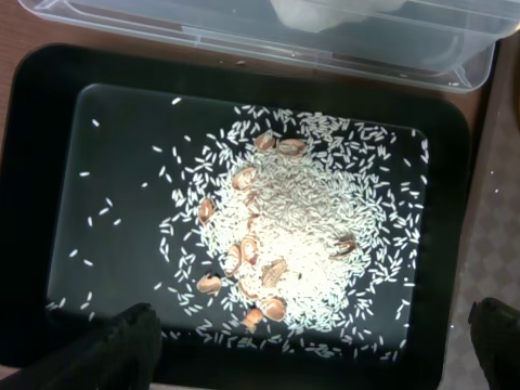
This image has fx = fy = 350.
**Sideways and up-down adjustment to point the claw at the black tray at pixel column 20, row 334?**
Left 18.0 centimeters and down 9.9 centimeters

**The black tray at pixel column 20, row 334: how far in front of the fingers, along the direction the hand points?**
About 8.4 centimeters

